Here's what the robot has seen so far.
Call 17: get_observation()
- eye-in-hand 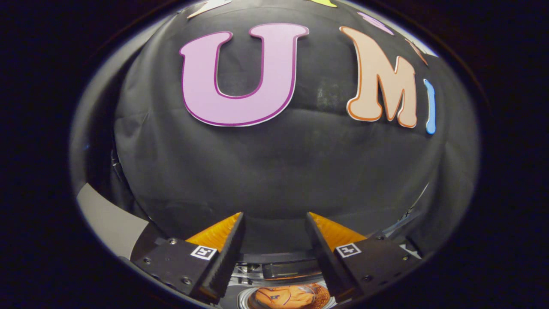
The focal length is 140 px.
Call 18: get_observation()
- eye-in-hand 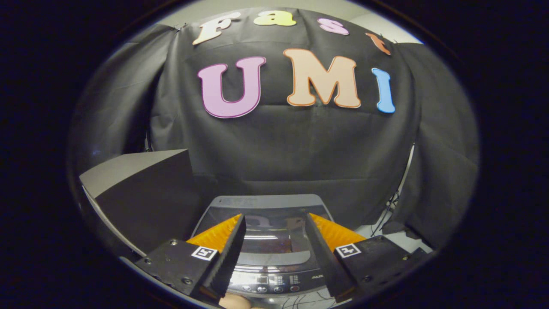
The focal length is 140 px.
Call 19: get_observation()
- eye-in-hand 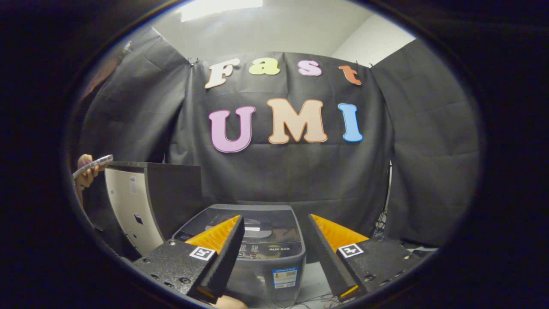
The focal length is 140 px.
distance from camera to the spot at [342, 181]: 30 inches
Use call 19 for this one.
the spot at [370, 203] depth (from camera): 29 inches
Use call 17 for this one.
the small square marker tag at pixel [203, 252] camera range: 2 inches
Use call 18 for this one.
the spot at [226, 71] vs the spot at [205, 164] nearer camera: the spot at [226, 71]
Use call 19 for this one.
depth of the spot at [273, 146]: 30 inches
